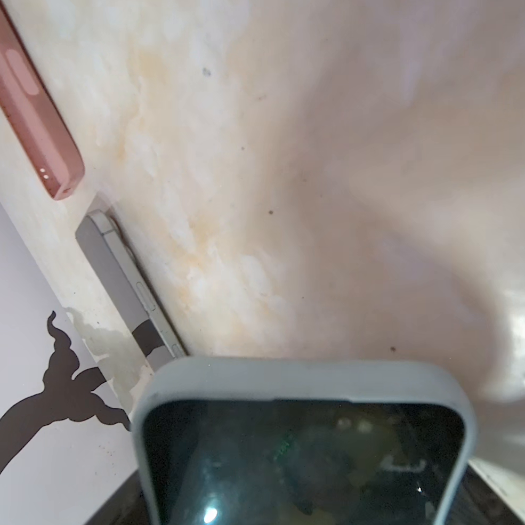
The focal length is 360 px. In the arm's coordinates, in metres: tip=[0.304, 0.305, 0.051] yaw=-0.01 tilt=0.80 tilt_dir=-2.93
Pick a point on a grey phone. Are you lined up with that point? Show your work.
Grey phone: pixel (122, 277)
Going straight down, the gripper lands at: (296, 481)
Gap right in the picture: about -0.167 m
Gap up in the picture: about -0.032 m, after correcting for the viewing angle (in raw pixels, the point is above the landing spot)
Picture right, in the arm's axes = (cos(yaw), sin(yaw)) = (cos(-0.01), sin(-0.01)) = (1.000, -0.010)
Picture up, in the arm's axes = (-sin(yaw), cos(yaw)) = (0.010, 1.000)
Move = gap right * picture right + gap up * picture up = -0.167 * (1.000, -0.010) + (-0.032) * (0.010, 1.000) = (-0.167, -0.030) m
Goal = tip + move = (0.304, 0.305) + (-0.167, -0.030) = (0.137, 0.275) m
Length of the move = sqrt((-0.167)^2 + (-0.030)^2) = 0.170 m
Lined up (within 0.02 m)? 0.170 >= 0.02, so no
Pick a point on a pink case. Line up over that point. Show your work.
Pink case: pixel (14, 83)
Going straight down, the gripper lands at: (296, 481)
Gap right in the picture: about -0.247 m
Gap up in the picture: about 0.059 m
Picture right, in the arm's axes = (cos(yaw), sin(yaw)) = (cos(-0.01), sin(-0.01)) = (1.000, -0.010)
Picture up, in the arm's axes = (-sin(yaw), cos(yaw)) = (0.010, 1.000)
Move = gap right * picture right + gap up * picture up = -0.247 * (1.000, -0.010) + 0.059 * (0.010, 1.000) = (-0.246, 0.061) m
Goal = tip + move = (0.304, 0.305) + (-0.246, 0.061) = (0.058, 0.366) m
Length of the move = sqrt((-0.246)^2 + 0.061^2) = 0.253 m
Lined up before moving (within 0.02 m)? 0.253 >= 0.02, so no
